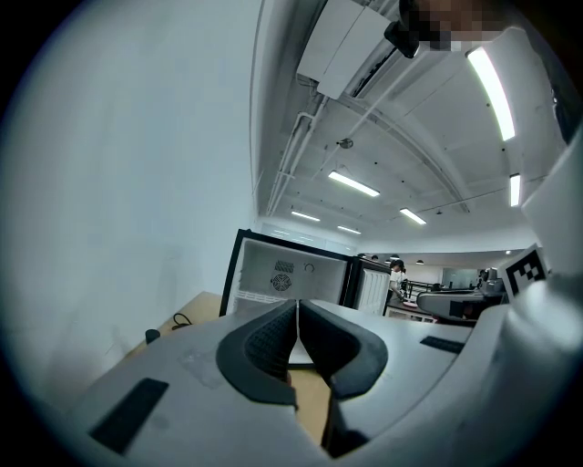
Can you tell how far the open fridge near (290, 278) is from the camera in centimetres?
Close to 61 cm.
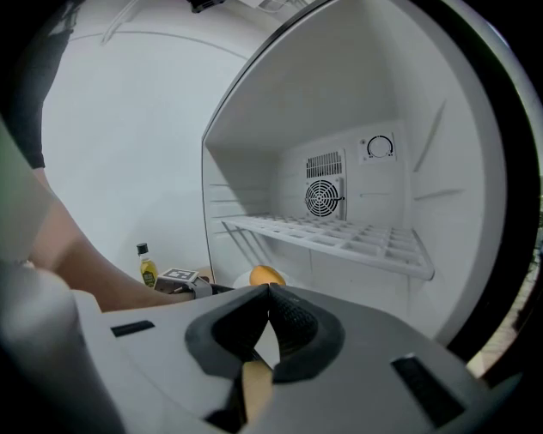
Can you tell how far the surface at (289, 155) is from the camera in centimetres?
Close to 32 cm.
